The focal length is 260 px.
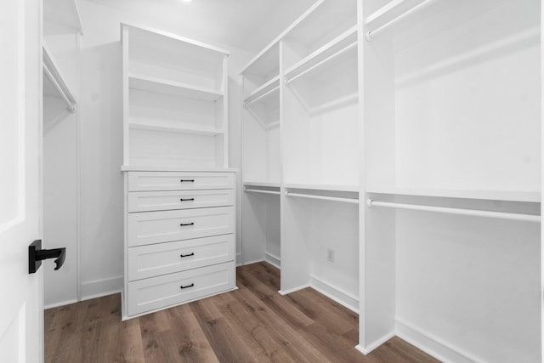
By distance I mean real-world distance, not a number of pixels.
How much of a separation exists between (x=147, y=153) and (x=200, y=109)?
648 millimetres

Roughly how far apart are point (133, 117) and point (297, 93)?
1425 mm

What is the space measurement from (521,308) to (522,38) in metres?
1.16

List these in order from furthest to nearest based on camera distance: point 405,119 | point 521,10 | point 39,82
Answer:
point 405,119, point 521,10, point 39,82

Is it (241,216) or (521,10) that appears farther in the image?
(241,216)

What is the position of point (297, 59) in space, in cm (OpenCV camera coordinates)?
(22, -103, 218)

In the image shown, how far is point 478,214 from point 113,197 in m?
2.46

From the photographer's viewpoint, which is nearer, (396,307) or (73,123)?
(396,307)

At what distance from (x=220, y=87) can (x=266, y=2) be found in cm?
79

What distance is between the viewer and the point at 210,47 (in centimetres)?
223

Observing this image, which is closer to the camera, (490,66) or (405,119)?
(490,66)

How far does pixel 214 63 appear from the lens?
2.51 meters

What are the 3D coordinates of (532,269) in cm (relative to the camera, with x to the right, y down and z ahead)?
(109, 37, 108)

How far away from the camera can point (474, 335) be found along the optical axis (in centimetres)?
126

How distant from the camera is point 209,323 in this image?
1712mm

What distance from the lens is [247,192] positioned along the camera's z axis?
2.87 metres

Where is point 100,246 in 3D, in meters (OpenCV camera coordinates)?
(-1.43, 0.55, 2.15)

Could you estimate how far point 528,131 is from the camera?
1.08m

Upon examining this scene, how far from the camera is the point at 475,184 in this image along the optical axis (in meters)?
1.25

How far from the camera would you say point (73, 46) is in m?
2.02

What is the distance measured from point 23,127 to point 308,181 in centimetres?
192

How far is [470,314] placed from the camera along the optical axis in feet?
4.20

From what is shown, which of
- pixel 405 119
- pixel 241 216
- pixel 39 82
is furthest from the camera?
pixel 241 216
